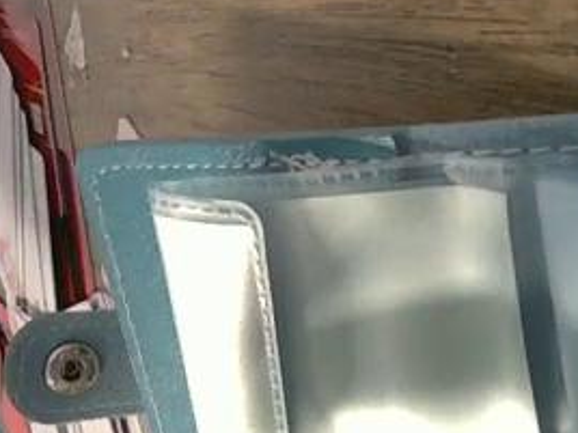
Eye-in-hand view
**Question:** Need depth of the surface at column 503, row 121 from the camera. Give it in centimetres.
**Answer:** Around 8.7 cm.

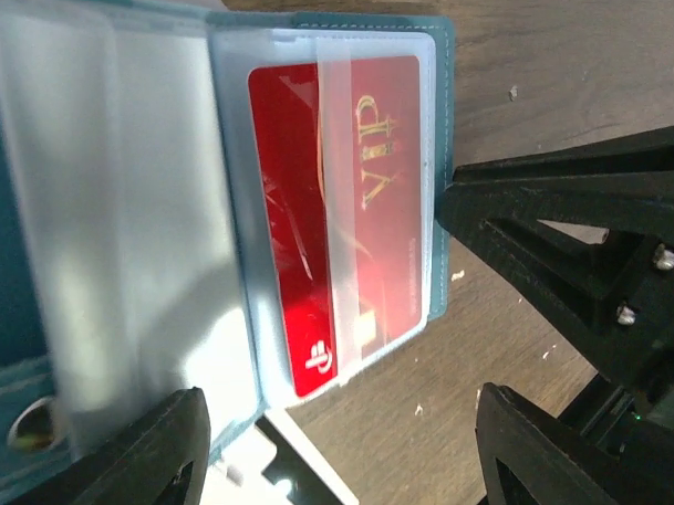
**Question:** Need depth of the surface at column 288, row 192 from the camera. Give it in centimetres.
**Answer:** Around 9.9 cm.

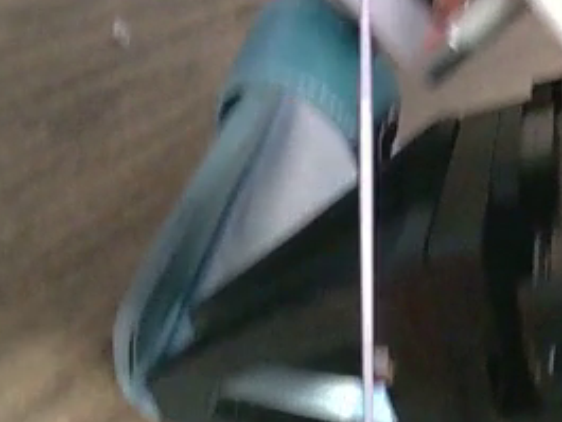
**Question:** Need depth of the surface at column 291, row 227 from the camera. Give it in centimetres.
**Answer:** Around 17.8 cm.

